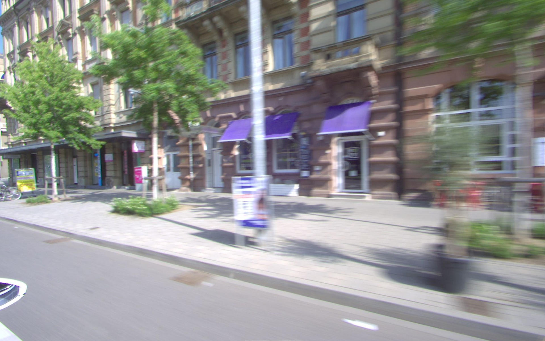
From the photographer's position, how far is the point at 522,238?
4756 mm

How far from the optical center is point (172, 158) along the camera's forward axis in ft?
54.1

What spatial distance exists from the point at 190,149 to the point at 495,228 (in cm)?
1365

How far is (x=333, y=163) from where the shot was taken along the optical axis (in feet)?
36.9

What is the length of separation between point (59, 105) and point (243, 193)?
14.4 m

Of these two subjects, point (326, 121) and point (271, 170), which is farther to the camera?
point (271, 170)

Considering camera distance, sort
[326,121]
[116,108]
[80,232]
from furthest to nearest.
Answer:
1. [116,108]
2. [326,121]
3. [80,232]

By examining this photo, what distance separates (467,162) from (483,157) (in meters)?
0.20

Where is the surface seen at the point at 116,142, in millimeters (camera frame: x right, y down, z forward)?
(-10834, -2190, 19361)

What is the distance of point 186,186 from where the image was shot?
15.6m

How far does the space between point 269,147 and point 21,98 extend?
1132 centimetres

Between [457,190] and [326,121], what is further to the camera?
[326,121]

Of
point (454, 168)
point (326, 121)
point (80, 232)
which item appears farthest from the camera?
point (326, 121)

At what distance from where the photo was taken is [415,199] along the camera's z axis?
9496 millimetres

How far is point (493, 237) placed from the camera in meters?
5.16

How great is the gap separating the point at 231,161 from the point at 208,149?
2.27m

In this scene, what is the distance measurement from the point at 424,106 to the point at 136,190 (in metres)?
15.4

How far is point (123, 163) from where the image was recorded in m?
19.6

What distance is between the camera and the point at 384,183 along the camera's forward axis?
1016 cm

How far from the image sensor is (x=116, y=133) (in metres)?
16.0

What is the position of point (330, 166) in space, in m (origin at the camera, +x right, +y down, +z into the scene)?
(2.31, -0.36, 11.22)

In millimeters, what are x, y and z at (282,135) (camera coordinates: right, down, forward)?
(413, -1616, 11527)

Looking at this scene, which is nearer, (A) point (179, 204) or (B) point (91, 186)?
(A) point (179, 204)
